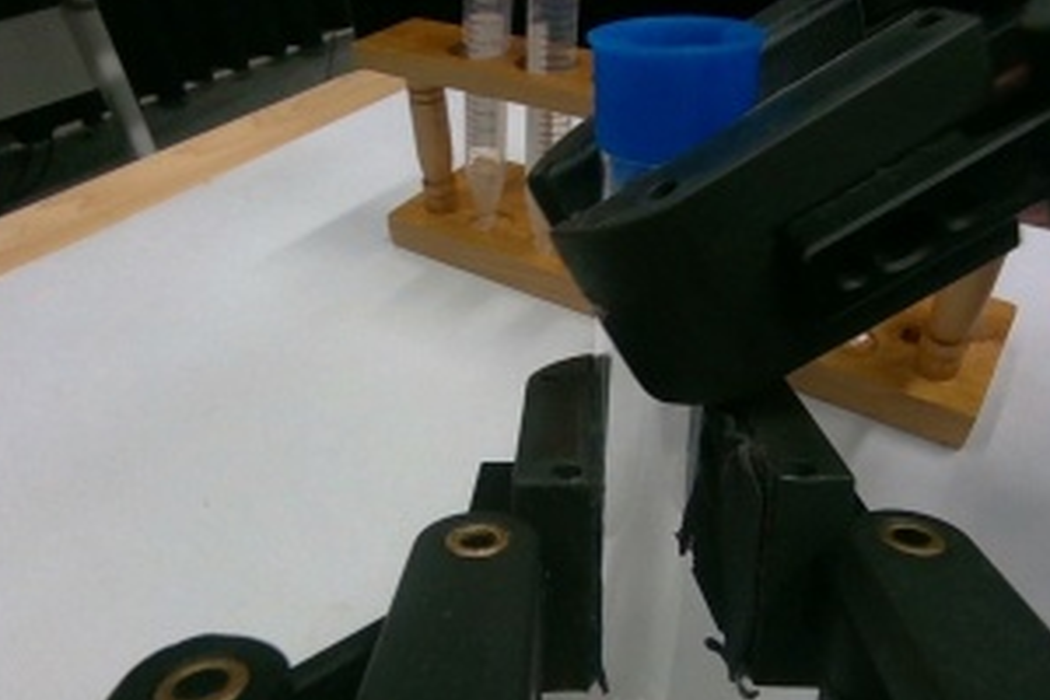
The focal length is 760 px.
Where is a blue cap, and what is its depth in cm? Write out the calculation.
Location: (673, 61)
Opposite edges: (596, 91), (757, 91)
Apparent span = 757 - 596 = 161 px
Physical span: about 1.4 cm
Distance = focal length * physical span / apparent span = 760 * 1.4 / 161 = 6.6 cm
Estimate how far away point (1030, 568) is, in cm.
20.7
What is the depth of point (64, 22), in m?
1.412
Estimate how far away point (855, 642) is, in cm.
7.2
